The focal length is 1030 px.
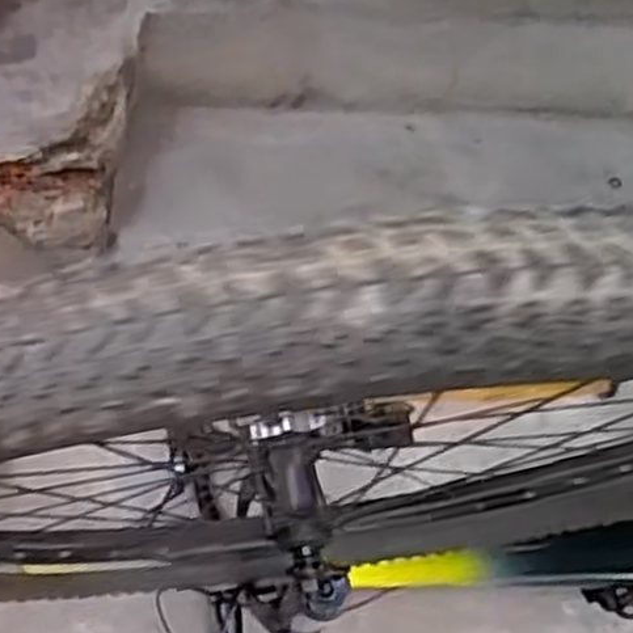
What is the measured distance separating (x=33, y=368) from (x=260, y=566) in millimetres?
611

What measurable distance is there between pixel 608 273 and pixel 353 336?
8.5 cm

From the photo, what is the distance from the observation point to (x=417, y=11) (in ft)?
4.370

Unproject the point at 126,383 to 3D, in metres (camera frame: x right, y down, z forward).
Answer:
(-0.060, 0.021, 0.318)

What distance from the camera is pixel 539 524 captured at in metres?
0.848

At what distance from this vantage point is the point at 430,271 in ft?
1.062

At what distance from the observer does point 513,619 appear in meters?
1.338

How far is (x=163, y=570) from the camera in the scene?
87.4 cm

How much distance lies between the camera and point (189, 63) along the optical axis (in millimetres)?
1334

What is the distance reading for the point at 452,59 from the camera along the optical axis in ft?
4.568

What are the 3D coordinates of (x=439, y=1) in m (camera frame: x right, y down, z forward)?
(0.148, -0.387, 1.321)

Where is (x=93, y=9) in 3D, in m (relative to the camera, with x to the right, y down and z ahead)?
(-0.269, -0.367, 1.236)

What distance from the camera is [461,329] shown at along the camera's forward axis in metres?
0.325

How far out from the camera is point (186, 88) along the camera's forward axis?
1.367 m
